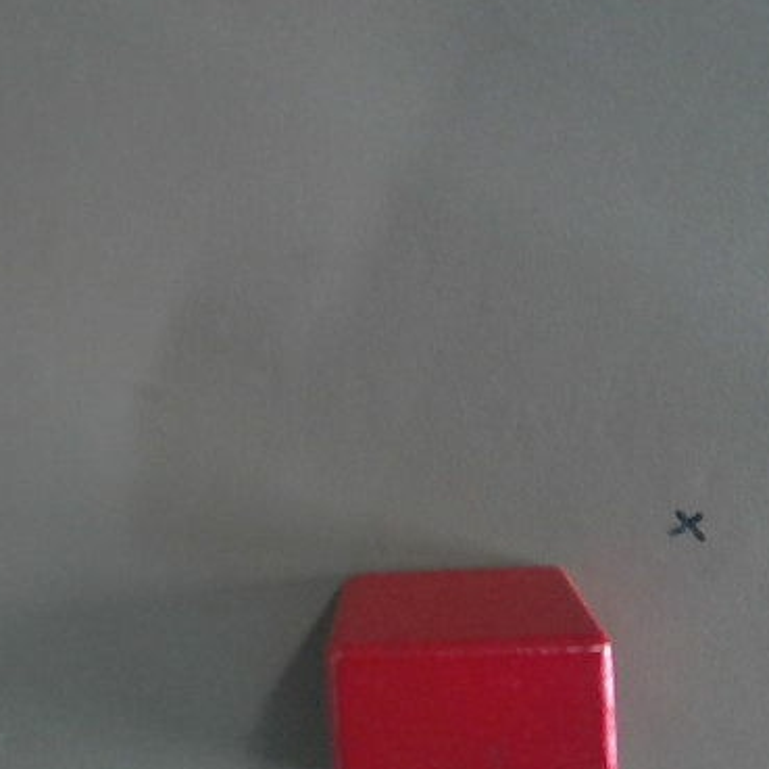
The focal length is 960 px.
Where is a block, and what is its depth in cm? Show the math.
Position in the image: (469, 676)
Edges: (335, 743), (614, 731)
Span in pixels = √((614 - 335)² + (743 - 731)²) = 279 px
Real span ≈ 4.8 cm
Distance = focal length · real span / span in pixels = 960 · 4.8 / 279 = 16.5 cm
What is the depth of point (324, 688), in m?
0.22
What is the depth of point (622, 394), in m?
0.21
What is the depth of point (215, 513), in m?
0.22
